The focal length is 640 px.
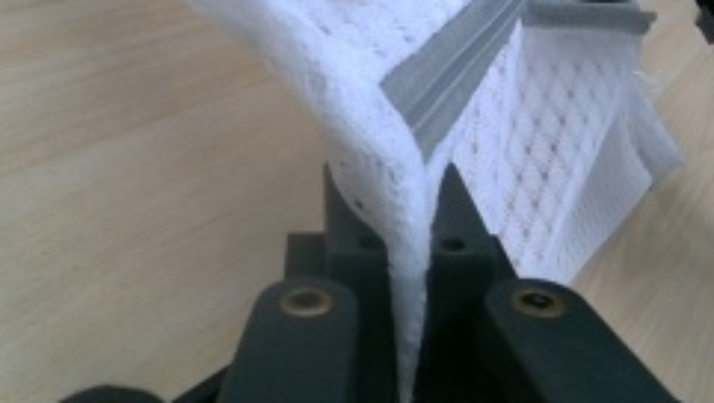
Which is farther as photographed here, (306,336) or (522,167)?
(522,167)

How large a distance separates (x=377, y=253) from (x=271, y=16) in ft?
0.13

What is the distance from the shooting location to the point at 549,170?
20.8 centimetres

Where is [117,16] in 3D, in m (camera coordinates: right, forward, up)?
(-0.053, 0.137, 0.041)

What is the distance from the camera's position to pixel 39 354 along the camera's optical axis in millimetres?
105

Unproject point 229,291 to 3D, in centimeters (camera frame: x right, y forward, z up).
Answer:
(-2.7, 13.5, -1.9)

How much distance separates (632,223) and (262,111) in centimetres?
19.2

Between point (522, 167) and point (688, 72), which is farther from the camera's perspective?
point (688, 72)

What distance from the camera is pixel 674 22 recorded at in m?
0.45

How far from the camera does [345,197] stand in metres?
0.09

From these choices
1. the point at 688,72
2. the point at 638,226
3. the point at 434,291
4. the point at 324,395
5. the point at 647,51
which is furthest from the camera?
the point at 688,72

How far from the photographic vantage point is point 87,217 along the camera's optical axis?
11.8cm

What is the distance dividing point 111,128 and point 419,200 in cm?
7.2

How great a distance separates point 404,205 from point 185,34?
3.47 inches

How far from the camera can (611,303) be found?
0.806ft

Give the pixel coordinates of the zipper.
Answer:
(454, 66)

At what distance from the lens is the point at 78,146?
122mm

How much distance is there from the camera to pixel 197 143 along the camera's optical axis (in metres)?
0.14
